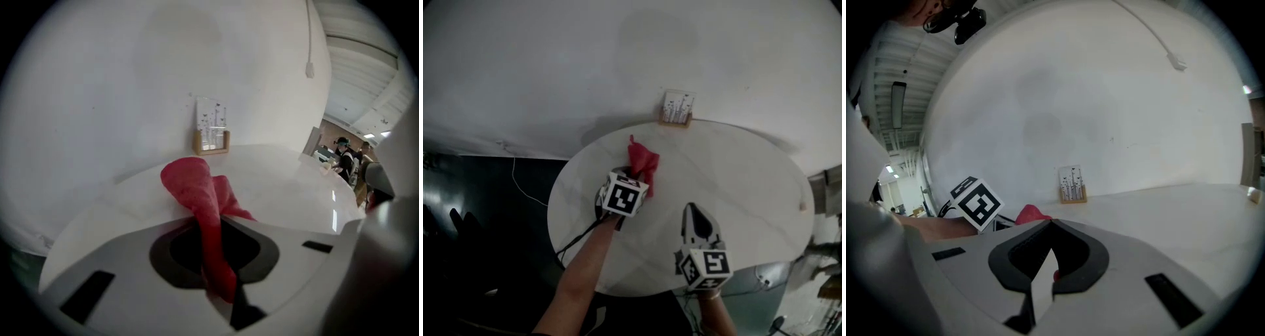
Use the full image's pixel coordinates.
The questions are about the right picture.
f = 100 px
Question: Would you say the spot at (1069, 137) lies more than 0.5 m from where the camera is?
Answer: Nope.

Question: From the camera, how far is the spot at (969, 121)?
Answer: Approx. 0.485 m.

Question: Is the spot at (1042, 166) less than 0.2 m from the camera?
Answer: Nope.

Question: Pick the farther one: the spot at (1077, 229) or the spot at (1084, 163).
Answer: The spot at (1084, 163).

Question: Guess how far the spot at (1059, 183) is from the lens.
Answer: Approx. 0.419 m.

Question: Looking at this photo, what's the depth of the spot at (1068, 196)?
Answer: Approx. 0.398 m.

